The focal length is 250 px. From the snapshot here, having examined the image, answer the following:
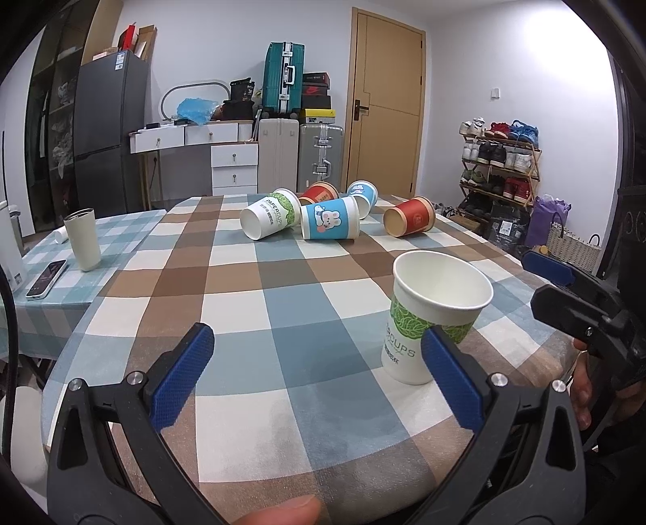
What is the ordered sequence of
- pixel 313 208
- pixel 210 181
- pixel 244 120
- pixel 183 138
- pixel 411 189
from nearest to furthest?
pixel 313 208 → pixel 183 138 → pixel 244 120 → pixel 210 181 → pixel 411 189

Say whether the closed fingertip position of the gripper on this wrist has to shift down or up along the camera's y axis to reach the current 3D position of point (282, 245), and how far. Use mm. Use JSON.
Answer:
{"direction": "up", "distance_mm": 47}

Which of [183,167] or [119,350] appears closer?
[119,350]

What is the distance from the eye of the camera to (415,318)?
0.439 ft

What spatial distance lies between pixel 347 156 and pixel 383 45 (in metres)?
1.430

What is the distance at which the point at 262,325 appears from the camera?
217mm

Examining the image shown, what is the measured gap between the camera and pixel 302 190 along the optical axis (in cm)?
190.6

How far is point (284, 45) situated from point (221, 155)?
100.9cm

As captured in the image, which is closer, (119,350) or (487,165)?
(119,350)

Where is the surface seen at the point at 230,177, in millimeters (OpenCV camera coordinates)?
(-643, -568, 1705)

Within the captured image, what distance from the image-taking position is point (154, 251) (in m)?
0.328

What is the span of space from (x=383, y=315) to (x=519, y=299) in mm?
227

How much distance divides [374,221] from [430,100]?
2796mm

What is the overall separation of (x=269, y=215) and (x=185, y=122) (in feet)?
5.289

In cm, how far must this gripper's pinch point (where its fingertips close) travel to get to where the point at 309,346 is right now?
8.0

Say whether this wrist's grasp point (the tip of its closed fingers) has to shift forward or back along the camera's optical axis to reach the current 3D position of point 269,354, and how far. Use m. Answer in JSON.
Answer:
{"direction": "forward", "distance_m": 0.055}

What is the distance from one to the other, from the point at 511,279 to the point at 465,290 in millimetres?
261

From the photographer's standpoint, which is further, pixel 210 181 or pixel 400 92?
pixel 400 92

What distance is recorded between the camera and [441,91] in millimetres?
2107

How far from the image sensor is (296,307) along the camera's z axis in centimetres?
24.5

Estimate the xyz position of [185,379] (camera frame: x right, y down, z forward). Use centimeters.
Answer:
(-5.1, 4.9, 7.8)

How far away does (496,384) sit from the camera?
60 millimetres

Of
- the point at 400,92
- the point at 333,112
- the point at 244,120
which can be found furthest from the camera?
the point at 400,92

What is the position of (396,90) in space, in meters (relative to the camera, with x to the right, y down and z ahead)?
(0.880, -1.806, 2.213)

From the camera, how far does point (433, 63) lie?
2080 mm

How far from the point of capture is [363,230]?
1.514 feet

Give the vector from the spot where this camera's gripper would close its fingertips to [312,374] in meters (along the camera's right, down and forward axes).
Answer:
(-0.003, 0.056, 0.041)
